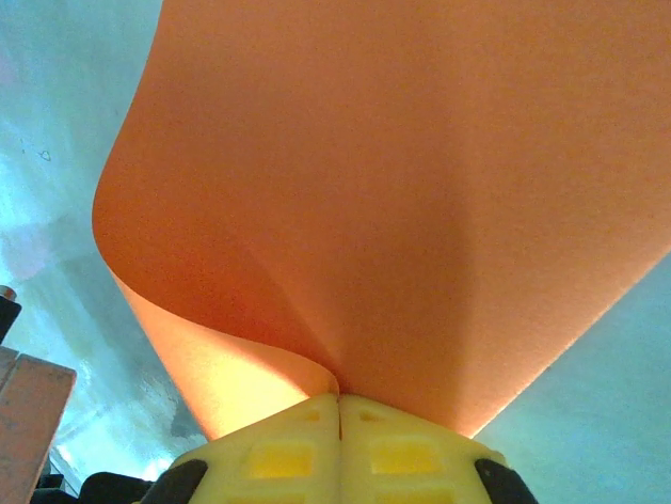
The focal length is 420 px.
From the lens, the curled sheet near (401, 188) is about 7 centimeters away.
Taking depth into account, the curled sheet near (401, 188) and the surface at (185, 289) are 6 centimeters apart.
The segment joining the surface at (541, 333) and the surface at (50, 134) has a length of 15 centimeters.
Between the surface at (185, 289) and the surface at (541, 333), the one more in the foreground is the surface at (541, 333).
Seen from the camera, the surface at (235, 211) lies at a depth of 9 centimeters.
